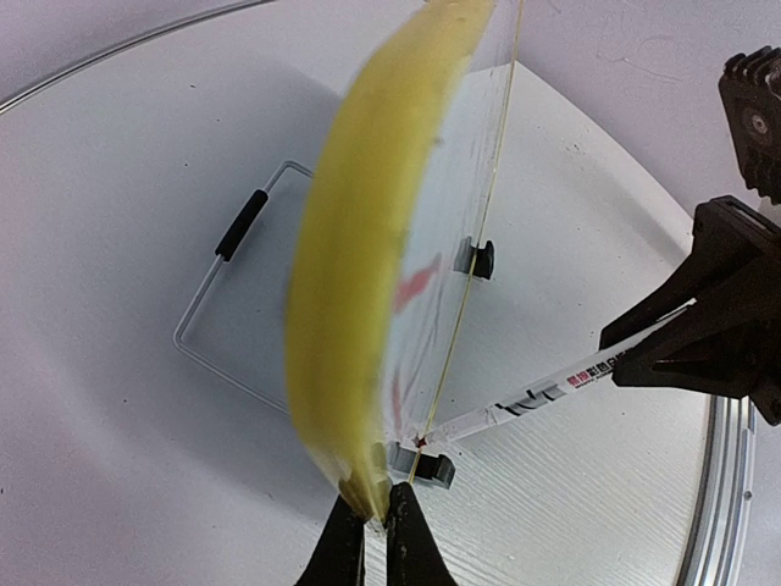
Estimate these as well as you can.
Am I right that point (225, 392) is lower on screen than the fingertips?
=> nope
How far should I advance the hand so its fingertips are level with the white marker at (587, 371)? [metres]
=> roughly 0.052 metres
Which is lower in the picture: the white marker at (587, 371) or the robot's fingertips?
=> the robot's fingertips
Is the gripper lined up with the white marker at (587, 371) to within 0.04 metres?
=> nope
